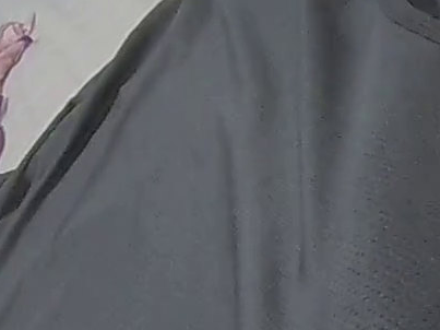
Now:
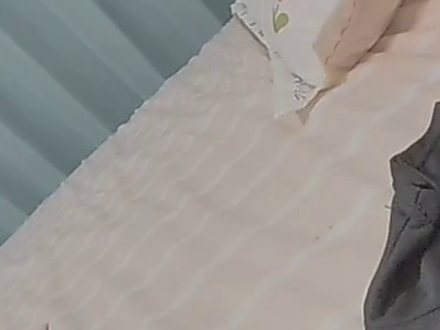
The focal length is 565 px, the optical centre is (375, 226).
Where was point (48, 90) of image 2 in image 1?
out of view
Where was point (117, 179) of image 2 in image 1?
out of view
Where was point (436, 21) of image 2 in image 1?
out of view
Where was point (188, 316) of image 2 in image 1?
out of view
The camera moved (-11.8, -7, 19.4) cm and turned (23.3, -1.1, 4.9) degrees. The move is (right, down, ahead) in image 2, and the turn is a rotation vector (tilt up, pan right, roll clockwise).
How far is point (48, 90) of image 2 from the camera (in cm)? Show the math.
In image 1: out of view, so can't triangulate
Depth ≈ 135.2 cm
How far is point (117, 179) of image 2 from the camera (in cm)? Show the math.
In image 1: out of view, so can't triangulate
Depth ≈ 82.4 cm
